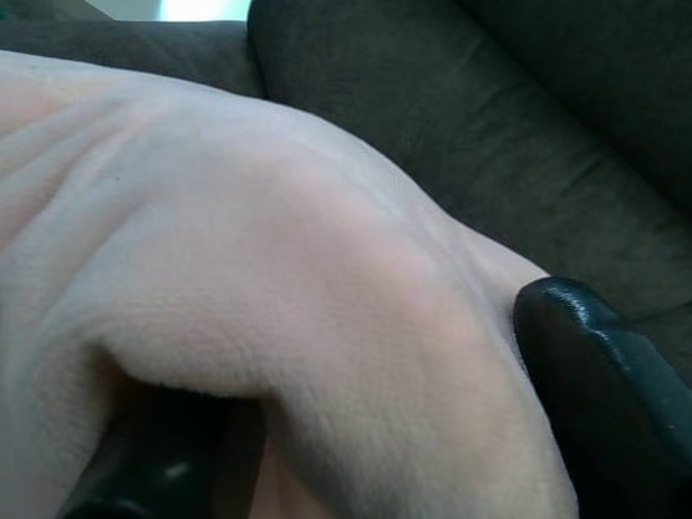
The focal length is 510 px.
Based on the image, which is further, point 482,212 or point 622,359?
point 482,212

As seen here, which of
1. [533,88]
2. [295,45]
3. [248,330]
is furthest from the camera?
[295,45]

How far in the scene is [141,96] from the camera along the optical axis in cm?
10.7

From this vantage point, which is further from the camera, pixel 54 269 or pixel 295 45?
pixel 295 45

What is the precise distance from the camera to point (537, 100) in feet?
1.530

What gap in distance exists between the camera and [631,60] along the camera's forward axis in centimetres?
40.6

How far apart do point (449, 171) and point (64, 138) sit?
16.90 inches

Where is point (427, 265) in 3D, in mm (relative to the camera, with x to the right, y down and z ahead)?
(10, 1, 63)

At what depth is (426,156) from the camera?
0.499m

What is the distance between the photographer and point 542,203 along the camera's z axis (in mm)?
467

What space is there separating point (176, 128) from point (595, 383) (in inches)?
2.99

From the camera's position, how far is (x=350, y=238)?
0.200ft

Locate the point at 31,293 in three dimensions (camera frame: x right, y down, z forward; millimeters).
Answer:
(-42, 4, 68)

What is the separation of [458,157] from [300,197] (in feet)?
1.475

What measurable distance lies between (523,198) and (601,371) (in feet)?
1.429

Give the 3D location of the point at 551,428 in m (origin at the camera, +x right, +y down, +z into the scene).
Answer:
(0.029, 0.024, 0.069)

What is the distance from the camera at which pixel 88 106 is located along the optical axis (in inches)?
4.12

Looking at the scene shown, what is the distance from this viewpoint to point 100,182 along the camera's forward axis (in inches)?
3.14

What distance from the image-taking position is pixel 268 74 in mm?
575

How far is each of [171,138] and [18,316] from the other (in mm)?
35

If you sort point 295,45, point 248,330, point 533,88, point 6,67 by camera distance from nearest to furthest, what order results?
point 248,330, point 6,67, point 533,88, point 295,45

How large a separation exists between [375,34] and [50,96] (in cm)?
44.3

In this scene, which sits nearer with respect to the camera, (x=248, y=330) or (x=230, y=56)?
(x=248, y=330)
